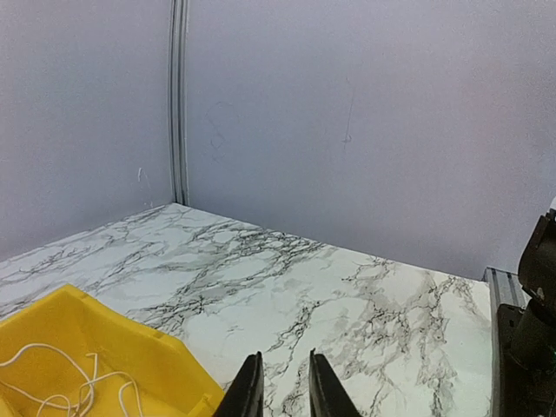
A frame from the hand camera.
I'm trying to tell which is farther from the camera, point column 218, row 78 or point column 51, row 243. Answer in a sentence. Answer: Between point column 218, row 78 and point column 51, row 243, the greater distance from the camera belongs to point column 218, row 78.
Camera-to-point column 154, row 373 range? Answer in a sentence. Answer: Point column 154, row 373 appears at a camera distance of 177 mm.
Estimate depth: point column 208, row 318. Answer in a sentence. Answer: The distance between the lens and point column 208, row 318 is 303 mm.
How far does point column 297, row 47 lie from the point of view of this shot? Answer in a sentence. Answer: The distance between the camera and point column 297, row 47 comes out to 482 mm.
Please give distance of point column 154, row 373 from point column 429, row 133. Answer in a sentence. Answer: The straight-line distance between point column 154, row 373 and point column 429, row 133 is 463 mm.
Estimate the distance between the camera and point column 429, row 133. Answer in a sentence. Answer: Point column 429, row 133 has a depth from the camera of 408 mm.
Now find how far point column 297, row 47 is from point column 51, row 243. Answer in a sentence. Answer: A string stretched from point column 51, row 243 to point column 297, row 47 would measure 608 mm.
Where along the depth axis is point column 174, row 205, counting from the camera? Answer in a sentence. Answer: In this image, the depth of point column 174, row 205 is roughly 687 mm.
